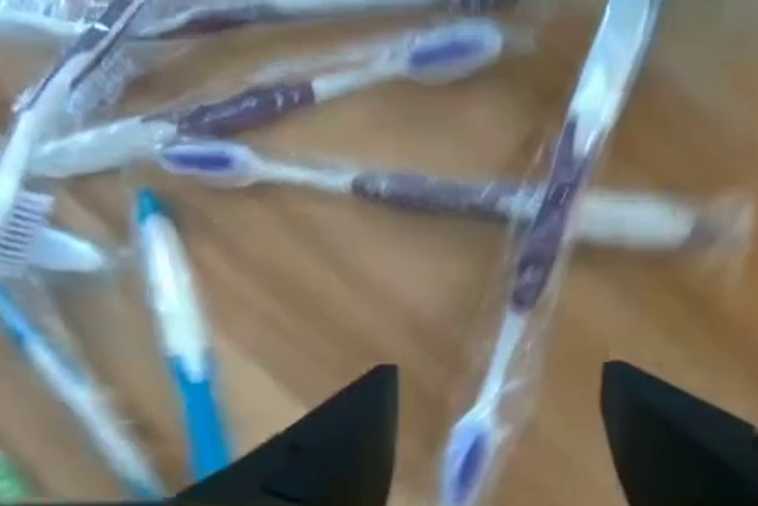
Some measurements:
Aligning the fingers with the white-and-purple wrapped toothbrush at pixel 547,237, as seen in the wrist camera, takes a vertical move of 0.9 cm up.
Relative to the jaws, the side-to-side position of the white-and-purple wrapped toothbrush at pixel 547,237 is 1.8 cm to the right.
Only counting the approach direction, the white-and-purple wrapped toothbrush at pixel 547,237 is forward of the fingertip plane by 7.7 cm.
